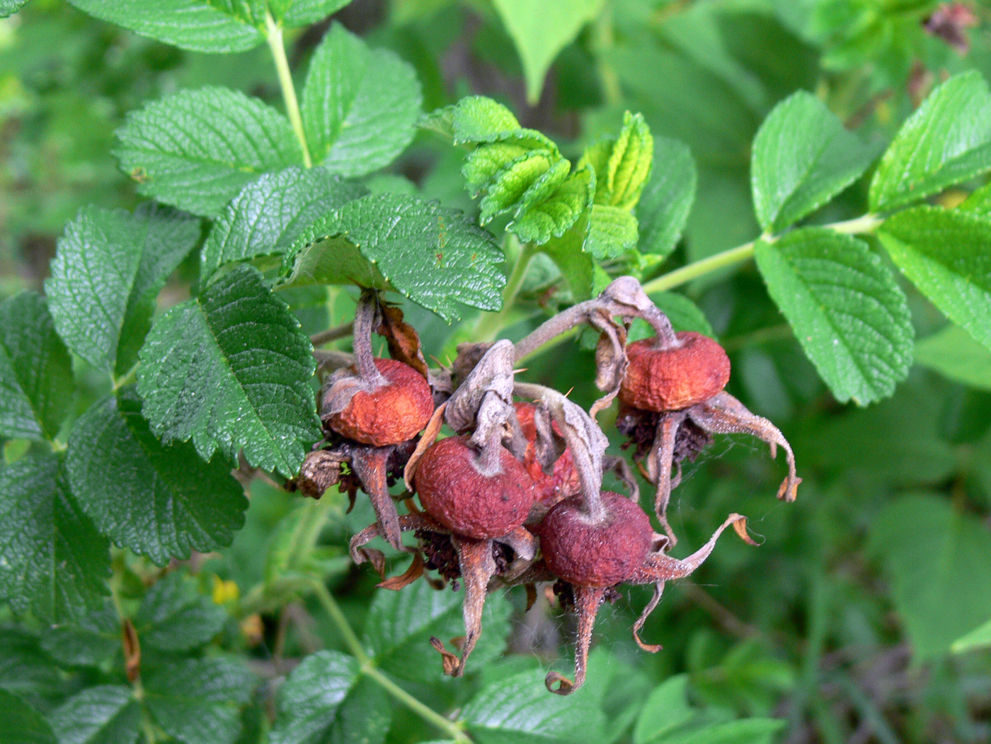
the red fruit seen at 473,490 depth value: 187 mm
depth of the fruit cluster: 203 mm
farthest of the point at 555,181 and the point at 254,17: The point at 254,17
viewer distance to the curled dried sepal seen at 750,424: 211 mm
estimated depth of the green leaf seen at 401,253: 192 mm
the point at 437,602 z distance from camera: 288 mm
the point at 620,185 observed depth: 228 mm
